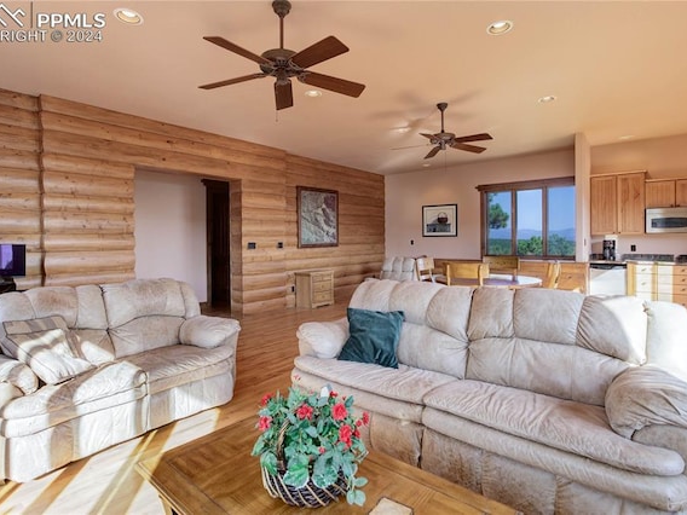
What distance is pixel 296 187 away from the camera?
7.77 meters

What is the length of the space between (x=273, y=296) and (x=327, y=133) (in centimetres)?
301

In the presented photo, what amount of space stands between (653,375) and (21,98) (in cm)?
604

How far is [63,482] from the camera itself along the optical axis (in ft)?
7.17

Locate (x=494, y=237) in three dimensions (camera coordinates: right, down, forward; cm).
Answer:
(324, -43, 844)

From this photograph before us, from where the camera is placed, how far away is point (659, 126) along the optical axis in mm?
5859

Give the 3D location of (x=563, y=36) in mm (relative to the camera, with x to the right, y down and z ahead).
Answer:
(1821, -1832, 3254)

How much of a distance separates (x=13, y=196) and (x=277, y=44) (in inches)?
133

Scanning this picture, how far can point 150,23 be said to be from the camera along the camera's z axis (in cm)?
298

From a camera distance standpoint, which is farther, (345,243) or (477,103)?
(345,243)

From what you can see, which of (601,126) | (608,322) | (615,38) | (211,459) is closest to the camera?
(211,459)

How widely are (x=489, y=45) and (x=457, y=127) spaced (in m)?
2.58

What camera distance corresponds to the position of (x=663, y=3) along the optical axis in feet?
9.21

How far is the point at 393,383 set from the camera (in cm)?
238

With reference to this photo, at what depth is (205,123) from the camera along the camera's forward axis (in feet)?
18.1

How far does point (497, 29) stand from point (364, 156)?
4.89 metres

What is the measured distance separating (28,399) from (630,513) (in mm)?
3010

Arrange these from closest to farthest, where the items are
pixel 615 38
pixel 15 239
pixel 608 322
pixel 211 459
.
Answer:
pixel 211 459 → pixel 608 322 → pixel 615 38 → pixel 15 239

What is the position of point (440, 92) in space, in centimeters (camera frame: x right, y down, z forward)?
(111, -189, 447)

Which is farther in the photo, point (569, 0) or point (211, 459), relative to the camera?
point (569, 0)

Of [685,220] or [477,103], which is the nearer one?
[477,103]

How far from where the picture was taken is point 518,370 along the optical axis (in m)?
2.35

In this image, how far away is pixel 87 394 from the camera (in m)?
2.38
